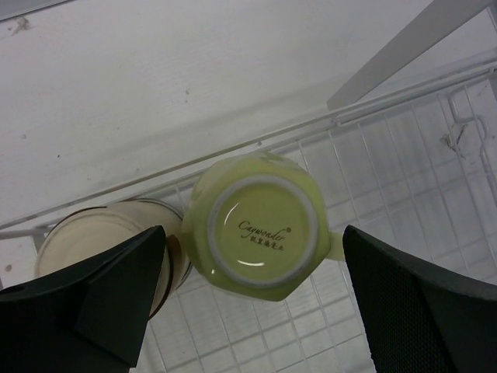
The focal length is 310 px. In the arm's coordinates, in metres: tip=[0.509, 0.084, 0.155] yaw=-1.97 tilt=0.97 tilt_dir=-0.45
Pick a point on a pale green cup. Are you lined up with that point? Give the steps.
Pale green cup: pixel (256, 236)
Going straight down, the gripper lands at: (251, 228)
Offset right in the picture ~ 0.001 m
Offset up in the picture ~ -0.003 m
Picture right, in the arm's axes = (cos(yaw), sin(yaw)) = (cos(-1.97), sin(-1.97)) = (-0.389, -0.921)
Picture up, in the arm's axes = (-sin(yaw), cos(yaw)) = (0.921, -0.389)
Move = offset right * picture right + offset up * picture up = 0.001 * (-0.389, -0.921) + (-0.003) * (0.921, -0.389) = (-0.003, 0.000) m
Target = tip + move = (0.509, 0.084) + (-0.003, 0.000) = (0.506, 0.084) m
Distance to move = sqrt((-0.003)**2 + 0.000**2) = 0.003 m
Lined up (within 0.02 m)? 0.003 < 0.02, so yes
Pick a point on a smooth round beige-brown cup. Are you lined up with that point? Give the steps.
Smooth round beige-brown cup: pixel (88, 232)
Going straight down, the gripper lands at: (251, 228)
Offset right in the picture ~ -0.080 m
Offset up in the picture ~ -0.002 m
Picture right, in the arm's axes = (cos(yaw), sin(yaw)) = (cos(-1.97), sin(-1.97)) = (-0.389, -0.921)
Picture up, in the arm's axes = (-sin(yaw), cos(yaw)) = (0.921, -0.389)
Move = offset right * picture right + offset up * picture up = -0.080 * (-0.389, -0.921) + (-0.002) * (0.921, -0.389) = (0.029, 0.074) m
Target = tip + move = (0.509, 0.084) + (0.029, 0.074) = (0.538, 0.158) m
Distance to move = sqrt(0.029**2 + 0.074**2) = 0.079 m
Lined up (within 0.02 m)? 0.079 >= 0.02, so no
